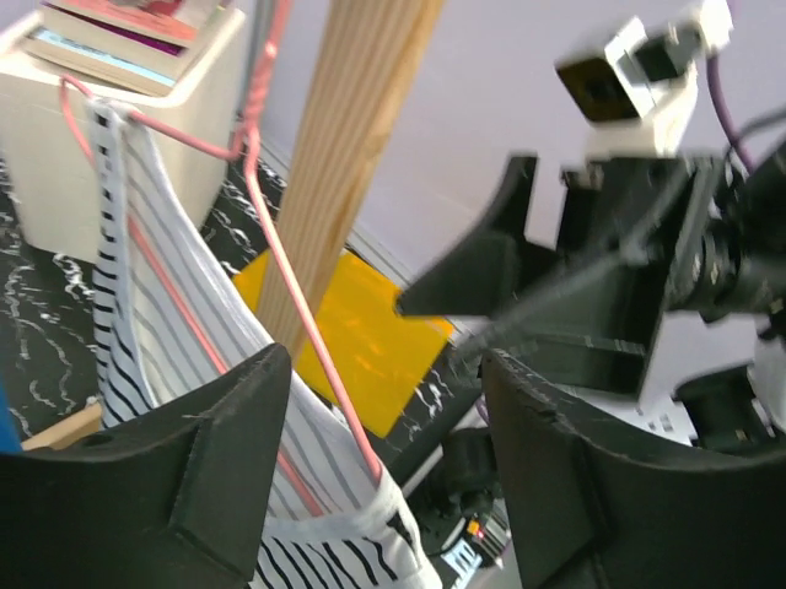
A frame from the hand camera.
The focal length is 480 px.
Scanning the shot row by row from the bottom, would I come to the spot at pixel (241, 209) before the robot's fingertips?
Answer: No.
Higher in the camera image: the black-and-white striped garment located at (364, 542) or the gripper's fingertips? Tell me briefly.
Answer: The gripper's fingertips are higher in the camera image.
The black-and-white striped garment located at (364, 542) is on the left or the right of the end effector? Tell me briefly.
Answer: Relative to my fingers, the black-and-white striped garment located at (364, 542) is on my left.
